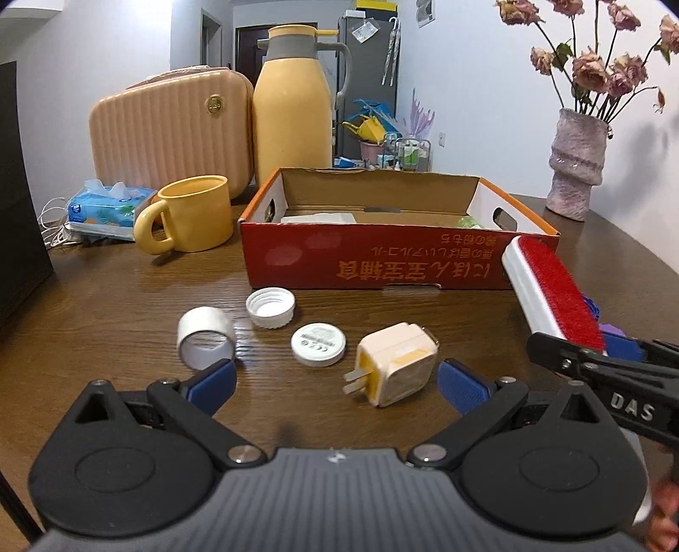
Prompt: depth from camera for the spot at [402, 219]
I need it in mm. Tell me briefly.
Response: The depth at the spot at [402, 219] is 461 mm.

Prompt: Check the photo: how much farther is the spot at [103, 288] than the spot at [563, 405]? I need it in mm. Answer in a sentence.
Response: The front-to-back separation from the spot at [563, 405] back to the spot at [103, 288] is 227 mm.

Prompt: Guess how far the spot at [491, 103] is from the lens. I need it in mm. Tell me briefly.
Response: The depth at the spot at [491, 103] is 1145 mm.

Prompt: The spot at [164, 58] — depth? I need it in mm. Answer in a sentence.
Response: The distance between the lens and the spot at [164, 58] is 1804 mm.

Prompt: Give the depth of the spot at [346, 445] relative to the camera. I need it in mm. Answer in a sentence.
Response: The camera is separated from the spot at [346, 445] by 171 mm.

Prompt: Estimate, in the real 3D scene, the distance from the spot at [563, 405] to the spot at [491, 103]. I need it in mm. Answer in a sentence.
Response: The distance from the spot at [563, 405] to the spot at [491, 103] is 1507 mm.

